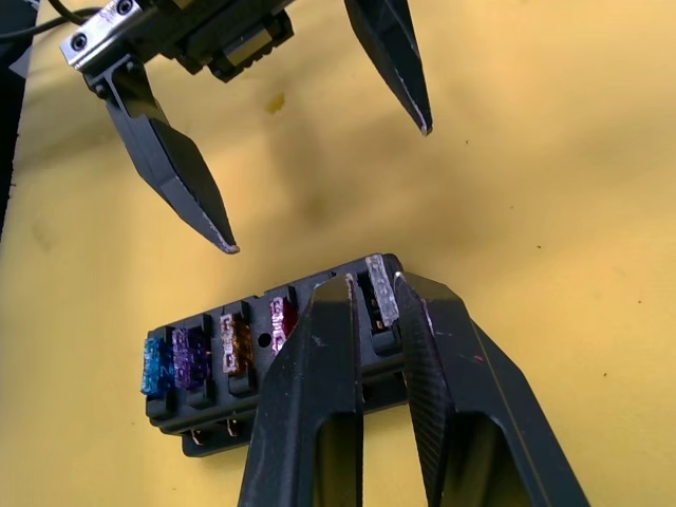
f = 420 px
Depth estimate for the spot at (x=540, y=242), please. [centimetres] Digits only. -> 14.4
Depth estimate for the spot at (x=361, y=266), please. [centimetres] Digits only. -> 13.8
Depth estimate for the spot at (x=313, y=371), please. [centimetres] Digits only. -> 6.4
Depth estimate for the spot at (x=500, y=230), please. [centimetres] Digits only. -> 14.9
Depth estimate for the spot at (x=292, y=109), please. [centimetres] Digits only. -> 20.9
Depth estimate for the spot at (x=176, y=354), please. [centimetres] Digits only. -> 14.0
